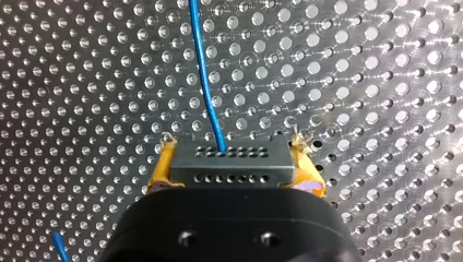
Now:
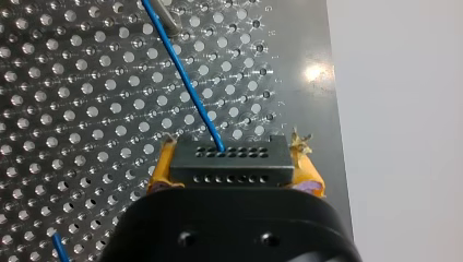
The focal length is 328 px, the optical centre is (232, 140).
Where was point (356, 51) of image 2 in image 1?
out of view
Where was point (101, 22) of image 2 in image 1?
out of view
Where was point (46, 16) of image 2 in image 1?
out of view
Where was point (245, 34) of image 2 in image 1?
out of view
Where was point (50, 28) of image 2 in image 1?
out of view
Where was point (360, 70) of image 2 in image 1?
out of view
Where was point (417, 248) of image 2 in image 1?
out of view
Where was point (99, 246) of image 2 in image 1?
out of view
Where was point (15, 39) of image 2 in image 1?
out of view
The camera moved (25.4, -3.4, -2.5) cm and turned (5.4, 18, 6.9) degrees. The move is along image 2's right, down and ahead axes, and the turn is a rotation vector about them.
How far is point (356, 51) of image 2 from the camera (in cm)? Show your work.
Match in image 1: out of view, so can't triangulate
Depth ≈ 33.1 cm
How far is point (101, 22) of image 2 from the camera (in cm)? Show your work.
Match in image 1: out of view, so can't triangulate
Depth ≈ 28.0 cm
